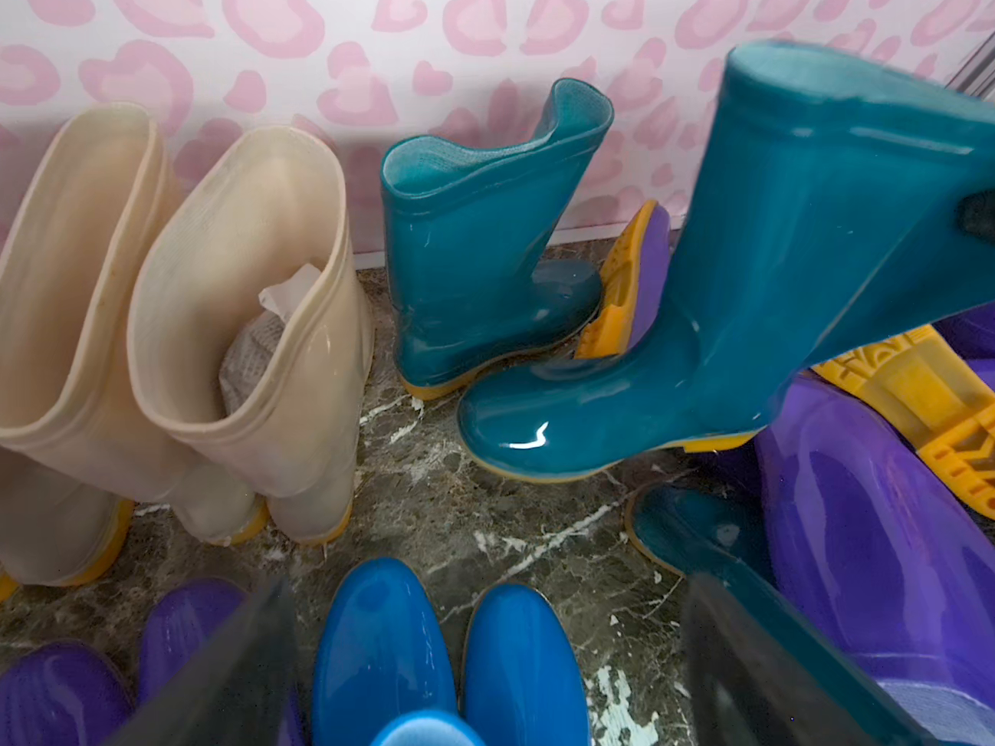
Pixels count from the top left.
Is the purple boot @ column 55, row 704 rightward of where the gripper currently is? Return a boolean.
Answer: false
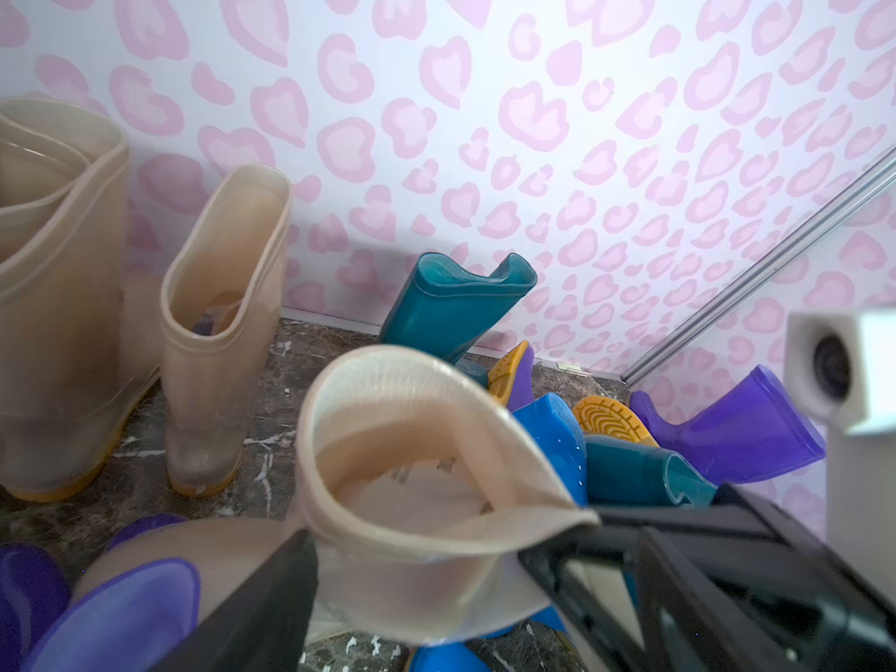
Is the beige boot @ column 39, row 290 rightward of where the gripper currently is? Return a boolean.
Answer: false
